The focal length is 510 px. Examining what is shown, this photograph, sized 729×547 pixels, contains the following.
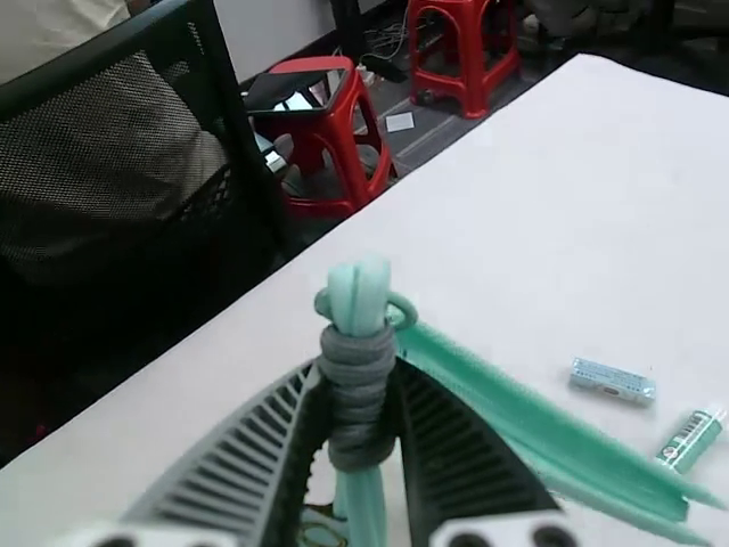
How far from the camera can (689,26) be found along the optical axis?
1734 millimetres

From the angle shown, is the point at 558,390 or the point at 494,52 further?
the point at 494,52

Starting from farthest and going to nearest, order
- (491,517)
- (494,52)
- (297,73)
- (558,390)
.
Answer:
1. (494,52)
2. (297,73)
3. (558,390)
4. (491,517)

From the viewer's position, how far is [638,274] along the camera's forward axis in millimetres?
451

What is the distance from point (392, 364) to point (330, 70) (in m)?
1.221

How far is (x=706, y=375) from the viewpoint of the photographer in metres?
0.391

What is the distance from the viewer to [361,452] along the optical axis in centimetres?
12.9

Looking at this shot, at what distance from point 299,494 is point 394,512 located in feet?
0.975

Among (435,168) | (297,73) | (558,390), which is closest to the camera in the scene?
(558,390)

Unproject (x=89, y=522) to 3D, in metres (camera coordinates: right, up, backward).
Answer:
(-0.224, -0.200, -0.419)

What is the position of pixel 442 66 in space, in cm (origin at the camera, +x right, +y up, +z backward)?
(29.8, 80.8, -198.8)

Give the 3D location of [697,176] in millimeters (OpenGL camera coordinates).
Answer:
(330, 100, -513)

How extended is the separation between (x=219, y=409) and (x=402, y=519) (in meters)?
0.187

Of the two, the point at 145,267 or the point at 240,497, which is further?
the point at 145,267

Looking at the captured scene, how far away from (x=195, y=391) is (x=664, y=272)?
42.8 cm

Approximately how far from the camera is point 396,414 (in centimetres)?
11.8

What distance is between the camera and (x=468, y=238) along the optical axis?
0.495m

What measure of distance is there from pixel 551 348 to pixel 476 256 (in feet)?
0.358

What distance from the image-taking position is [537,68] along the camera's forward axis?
6.247ft

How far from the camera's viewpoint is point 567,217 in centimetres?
49.0

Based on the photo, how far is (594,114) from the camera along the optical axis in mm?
574

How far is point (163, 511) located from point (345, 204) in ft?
4.377

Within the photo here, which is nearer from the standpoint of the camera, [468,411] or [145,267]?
[468,411]
